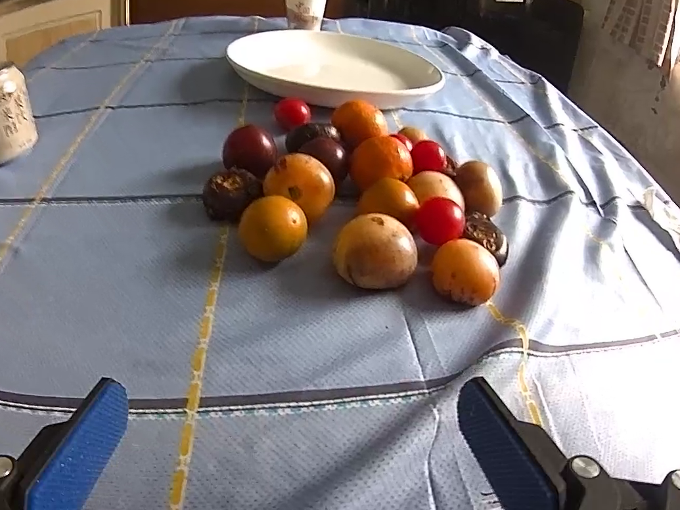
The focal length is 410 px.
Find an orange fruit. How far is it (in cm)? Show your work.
Position in the image: (299, 176)
Edges: (274, 165), (330, 203)
Apparent span = √((330 − 274)² + (203 − 165)²) = 68 px
Actual span ≈ 4.2 cm
Depth = focal length × actual span ÷ apparent span = 410 × 4.2 ÷ 68 = 25.3 cm
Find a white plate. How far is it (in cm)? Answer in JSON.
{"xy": [328, 69], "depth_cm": 47.9}
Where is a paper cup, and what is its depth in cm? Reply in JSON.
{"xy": [306, 4], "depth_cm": 56.4}
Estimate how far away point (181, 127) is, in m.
0.356
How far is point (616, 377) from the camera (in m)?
0.173
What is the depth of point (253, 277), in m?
0.227
